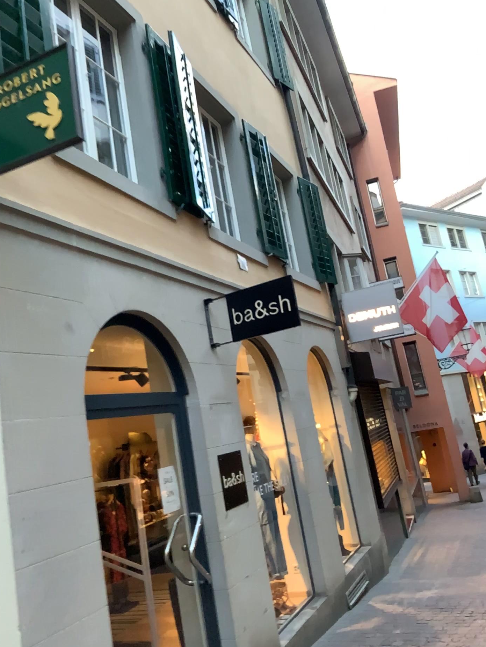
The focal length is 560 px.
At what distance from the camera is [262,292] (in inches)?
181

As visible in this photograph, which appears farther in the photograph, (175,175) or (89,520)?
(175,175)

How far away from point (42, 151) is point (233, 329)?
7.79 ft

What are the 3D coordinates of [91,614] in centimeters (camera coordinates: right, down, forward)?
(-73, 140, 272)

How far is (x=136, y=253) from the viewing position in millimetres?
3815

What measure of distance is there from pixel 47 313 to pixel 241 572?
7.87 ft

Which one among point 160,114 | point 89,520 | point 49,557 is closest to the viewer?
point 49,557

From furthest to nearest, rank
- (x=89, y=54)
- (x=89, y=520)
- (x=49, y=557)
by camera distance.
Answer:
1. (x=89, y=54)
2. (x=89, y=520)
3. (x=49, y=557)

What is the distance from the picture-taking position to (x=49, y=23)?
3.28 m

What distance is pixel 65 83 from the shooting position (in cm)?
238

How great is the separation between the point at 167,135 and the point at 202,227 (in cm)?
81

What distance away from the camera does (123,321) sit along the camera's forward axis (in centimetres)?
370

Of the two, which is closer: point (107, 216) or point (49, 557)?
point (49, 557)

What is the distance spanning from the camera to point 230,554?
13.4 feet

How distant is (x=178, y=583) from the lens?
422 cm

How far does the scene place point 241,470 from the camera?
4.46 metres

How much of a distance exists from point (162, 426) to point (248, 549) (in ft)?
3.64

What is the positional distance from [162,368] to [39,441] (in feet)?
5.32

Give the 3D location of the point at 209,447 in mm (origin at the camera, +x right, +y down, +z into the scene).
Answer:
(-249, 927, 4213)

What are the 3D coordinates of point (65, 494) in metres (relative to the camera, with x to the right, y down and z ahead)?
(-0.87, 0.84, 2.76)

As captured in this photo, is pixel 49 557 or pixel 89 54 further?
pixel 89 54

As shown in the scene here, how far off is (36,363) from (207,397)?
173 centimetres

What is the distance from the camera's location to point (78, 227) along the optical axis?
3.29 metres
